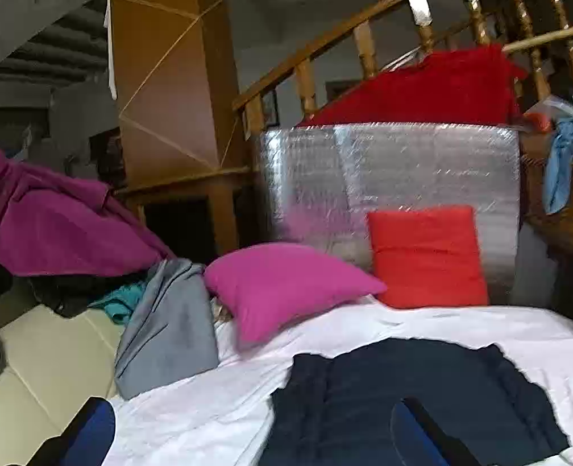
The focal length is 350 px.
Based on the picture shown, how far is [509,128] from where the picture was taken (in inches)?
40.67

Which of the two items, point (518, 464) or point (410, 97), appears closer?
point (518, 464)

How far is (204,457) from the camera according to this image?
1.525 ft

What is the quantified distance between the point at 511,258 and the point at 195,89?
1.29 meters

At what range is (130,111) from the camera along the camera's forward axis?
1.14 metres

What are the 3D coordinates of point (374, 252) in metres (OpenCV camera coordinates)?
(0.305, 0.060, 1.187)

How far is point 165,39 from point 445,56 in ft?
3.29

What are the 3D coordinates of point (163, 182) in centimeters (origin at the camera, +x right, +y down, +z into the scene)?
(-41.0, -18.2, 113.5)

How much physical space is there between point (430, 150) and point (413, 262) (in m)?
0.42

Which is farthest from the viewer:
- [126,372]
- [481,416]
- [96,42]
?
[96,42]

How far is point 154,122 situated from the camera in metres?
1.13

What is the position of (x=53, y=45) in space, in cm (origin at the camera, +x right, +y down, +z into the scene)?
(-245.3, -228.9, 286.2)

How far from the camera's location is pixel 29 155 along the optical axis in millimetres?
3397

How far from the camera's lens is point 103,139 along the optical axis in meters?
4.26

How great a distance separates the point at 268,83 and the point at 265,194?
1.469 feet

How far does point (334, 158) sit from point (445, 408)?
965mm

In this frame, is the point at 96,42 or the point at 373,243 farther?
the point at 96,42

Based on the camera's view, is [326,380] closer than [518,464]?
No

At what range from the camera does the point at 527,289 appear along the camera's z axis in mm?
1165

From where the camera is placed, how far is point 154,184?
1146 millimetres

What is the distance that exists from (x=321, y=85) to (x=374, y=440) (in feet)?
14.81

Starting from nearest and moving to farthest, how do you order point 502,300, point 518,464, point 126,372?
1. point 518,464
2. point 126,372
3. point 502,300

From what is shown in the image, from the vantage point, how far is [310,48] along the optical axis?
4.038ft
